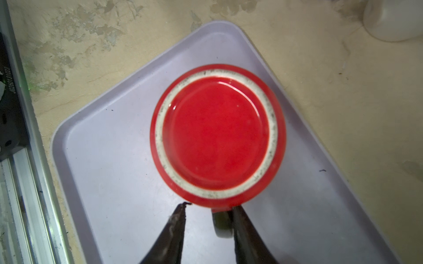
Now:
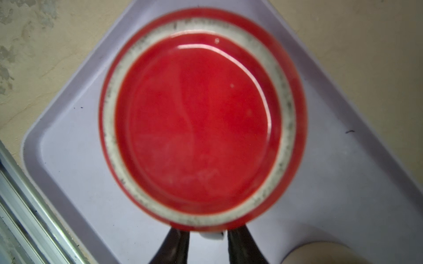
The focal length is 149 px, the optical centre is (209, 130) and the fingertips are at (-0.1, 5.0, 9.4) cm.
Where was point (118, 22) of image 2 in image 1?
[159, 57]
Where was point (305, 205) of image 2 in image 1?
[281, 231]
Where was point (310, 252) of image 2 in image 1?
out of view
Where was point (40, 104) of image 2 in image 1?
[80, 101]
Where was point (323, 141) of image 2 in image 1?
[301, 174]
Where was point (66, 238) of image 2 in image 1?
[59, 222]
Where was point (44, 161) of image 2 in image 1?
[67, 147]
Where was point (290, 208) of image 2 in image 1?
[269, 231]
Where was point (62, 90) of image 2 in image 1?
[103, 94]
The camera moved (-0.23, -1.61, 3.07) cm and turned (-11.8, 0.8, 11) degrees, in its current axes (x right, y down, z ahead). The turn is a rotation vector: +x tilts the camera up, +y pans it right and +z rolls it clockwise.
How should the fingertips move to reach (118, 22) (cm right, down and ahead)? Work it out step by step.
Match in image 1: (159, 57)
Lens distortion: small, but non-square pixels can throw off triangulation
Depth by eye: about 12.9 cm
Right of the camera: about -7.8 cm
Down from the camera: about -8.8 cm
Offset = (right, down, depth) - fingertips = (-7.8, -8.8, 12.9) - (-0.1, 5.0, 9.4) = (-7.7, -13.8, 3.5) cm
Between the fingers? no
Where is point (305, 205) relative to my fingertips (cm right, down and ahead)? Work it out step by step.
Match in image 1: (281, 231)
Lens distortion: small
Corrected for the turn = (281, 231) rotated by (11.8, -0.8, -11) degrees = (285, 178)
Disparity in y = 178 - 205 = -27 px
Pixels from centre = 178 - 130 = 48 px
Depth = (focal length * move down - pixels from centre * move ahead) / disparity = (149 * (-1.61) - 48 * 3.07) / (-27) = (-239.89 - 147.36) / (-27) = -387.25 / (-27) = 14.3 cm
Right of the camera: about 9.3 cm
Down from the camera: about 6.8 cm
Offset = (right, down, depth) - fingertips = (9.3, 6.8, 14.3) - (-0.1, 5.0, 9.4) = (9.4, 1.8, 4.9) cm
Between the fingers? no
